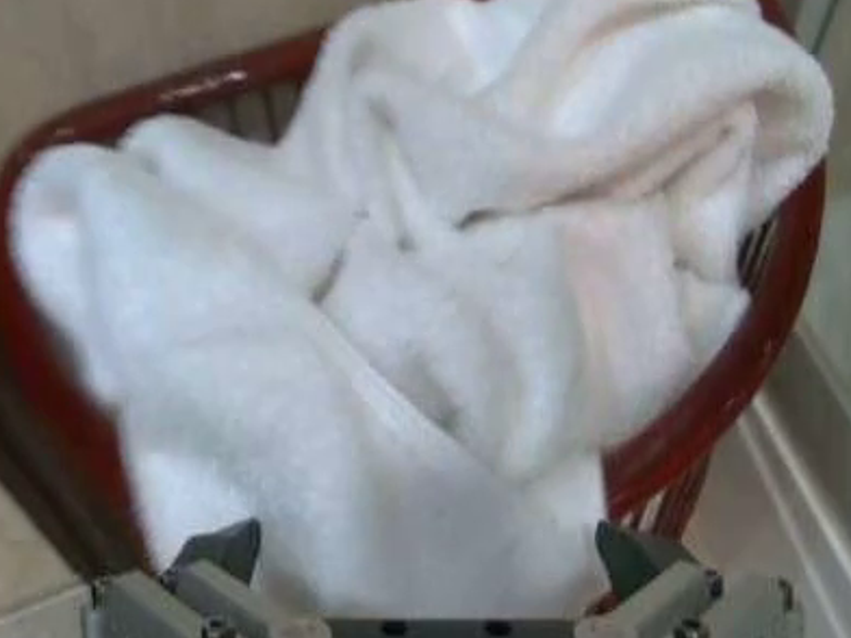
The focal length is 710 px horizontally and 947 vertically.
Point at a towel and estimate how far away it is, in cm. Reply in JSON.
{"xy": [374, 335], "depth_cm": 27.1}
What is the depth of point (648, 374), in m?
0.28
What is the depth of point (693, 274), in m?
0.30
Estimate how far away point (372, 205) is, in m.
0.30
